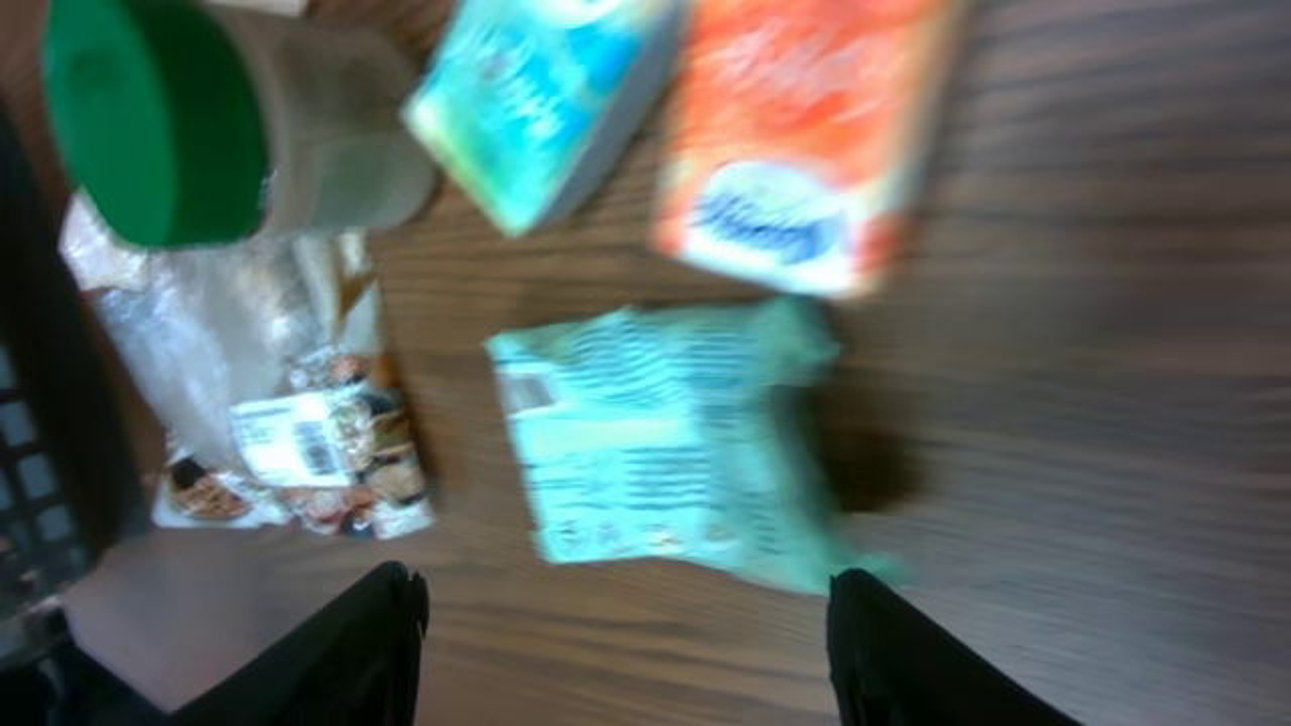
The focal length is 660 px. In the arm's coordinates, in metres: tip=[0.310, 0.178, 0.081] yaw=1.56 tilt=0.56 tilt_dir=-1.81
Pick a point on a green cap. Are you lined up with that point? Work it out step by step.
Green cap: pixel (150, 91)
Going straight down, the gripper lands at: (775, 457)
Error right in the image ≈ -0.136 m
Error up in the image ≈ 0.075 m
Image right, in the arm's axes = (cos(yaw), sin(yaw)) = (cos(1.56), sin(1.56)) = (0.011, 1.000)
Image up, in the arm's axes = (-sin(yaw), cos(yaw)) = (-1.000, 0.011)
Move = error right × image right + error up × image up = -0.136 × (0.011, 1.000) + 0.075 × (-1.000, 0.011) = (-0.076, -0.135) m
Goal = tip + move = (0.310, 0.178) + (-0.076, -0.135) = (0.234, 0.043) m
Length of the move = √((-0.076)² + (-0.135)²) = 0.155 m
Lined up (within 0.02 m)? 0.155 ≥ 0.02, so no
